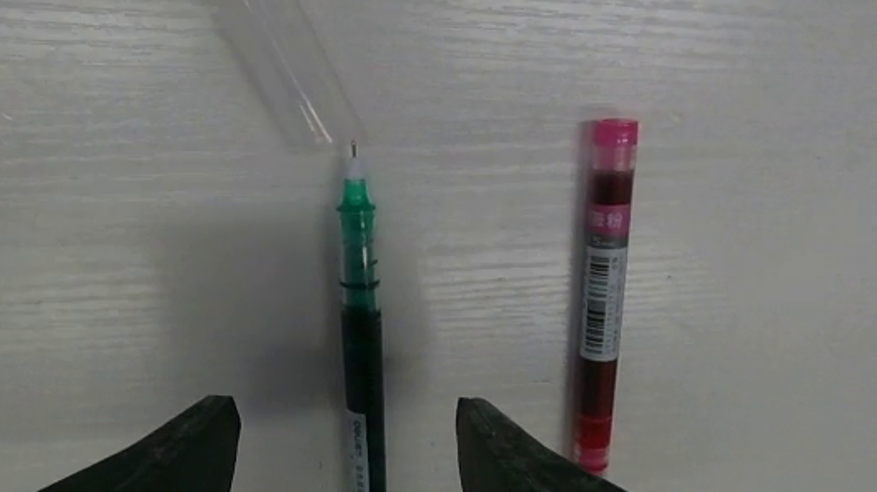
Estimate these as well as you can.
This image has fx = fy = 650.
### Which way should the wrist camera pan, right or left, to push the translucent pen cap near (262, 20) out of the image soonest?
right

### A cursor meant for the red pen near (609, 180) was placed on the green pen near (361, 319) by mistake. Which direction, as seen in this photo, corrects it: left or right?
right

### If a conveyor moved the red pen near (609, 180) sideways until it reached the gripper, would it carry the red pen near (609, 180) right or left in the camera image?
left

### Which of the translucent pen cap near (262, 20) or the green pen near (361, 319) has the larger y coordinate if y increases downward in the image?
the green pen

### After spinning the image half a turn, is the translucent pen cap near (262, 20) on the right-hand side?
yes

